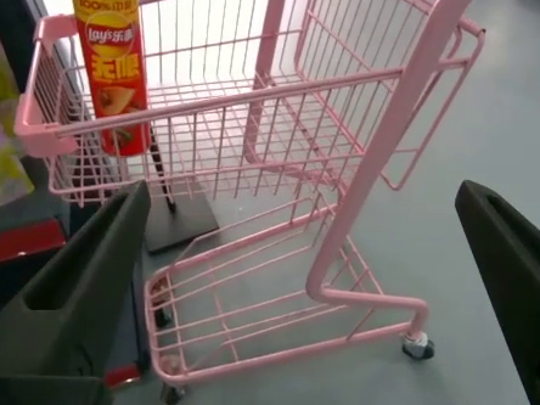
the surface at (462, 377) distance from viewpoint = 92 cm
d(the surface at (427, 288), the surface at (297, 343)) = 40 cm
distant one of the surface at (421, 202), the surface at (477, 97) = the surface at (477, 97)
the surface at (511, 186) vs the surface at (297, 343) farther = the surface at (511, 186)
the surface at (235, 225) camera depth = 122 cm
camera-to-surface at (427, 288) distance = 109 cm
